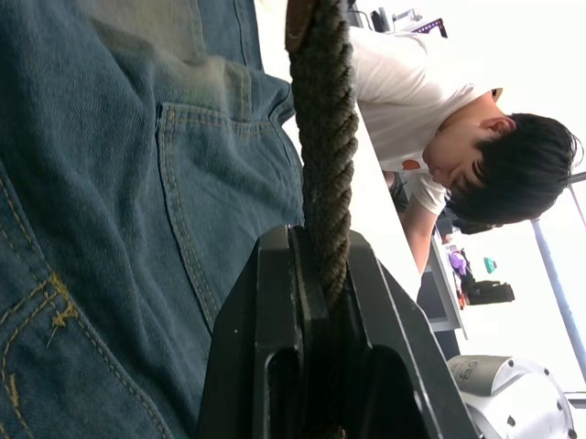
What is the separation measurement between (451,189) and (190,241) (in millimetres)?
720

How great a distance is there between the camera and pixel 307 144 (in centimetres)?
7.3

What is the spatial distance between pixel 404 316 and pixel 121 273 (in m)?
0.143

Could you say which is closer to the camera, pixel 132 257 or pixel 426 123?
pixel 132 257

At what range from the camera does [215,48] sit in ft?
0.943

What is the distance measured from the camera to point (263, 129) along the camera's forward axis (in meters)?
0.305

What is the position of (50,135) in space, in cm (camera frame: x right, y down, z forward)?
(-10.2, -3.5, 15.3)

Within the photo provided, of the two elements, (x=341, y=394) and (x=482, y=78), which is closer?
(x=341, y=394)

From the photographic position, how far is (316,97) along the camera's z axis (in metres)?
0.070

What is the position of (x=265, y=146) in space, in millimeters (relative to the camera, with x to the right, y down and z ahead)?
(-20, -59, 299)

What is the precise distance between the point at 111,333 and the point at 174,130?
0.119m

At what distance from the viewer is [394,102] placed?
81.5 centimetres

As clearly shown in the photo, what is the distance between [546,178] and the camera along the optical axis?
2.232ft

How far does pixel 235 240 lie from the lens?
0.244 meters

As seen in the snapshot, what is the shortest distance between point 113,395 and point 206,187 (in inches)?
5.04

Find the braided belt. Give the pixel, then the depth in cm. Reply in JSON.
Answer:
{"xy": [323, 138], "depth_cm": 6.9}

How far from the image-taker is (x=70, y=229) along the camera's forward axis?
15.3 cm

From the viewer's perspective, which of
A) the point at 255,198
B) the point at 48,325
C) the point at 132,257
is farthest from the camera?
the point at 255,198
